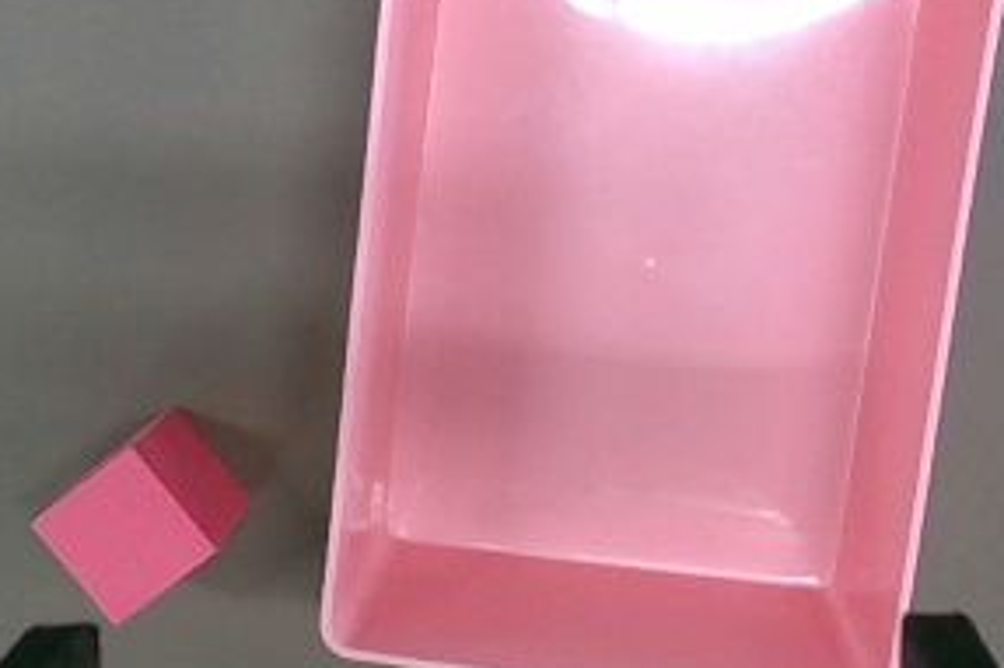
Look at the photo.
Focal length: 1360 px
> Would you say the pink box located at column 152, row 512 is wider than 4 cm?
yes
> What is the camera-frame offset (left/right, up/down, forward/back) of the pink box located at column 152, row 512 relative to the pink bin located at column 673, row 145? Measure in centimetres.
left by 23.1 cm, down by 16.2 cm, back by 3.6 cm
